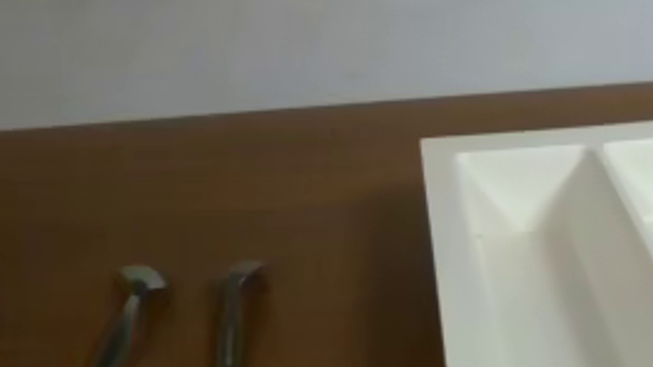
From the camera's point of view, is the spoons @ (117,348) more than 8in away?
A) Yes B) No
A)

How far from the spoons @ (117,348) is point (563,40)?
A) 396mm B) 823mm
A)

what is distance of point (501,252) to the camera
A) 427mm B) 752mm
A)

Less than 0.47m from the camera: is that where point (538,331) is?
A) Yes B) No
A)

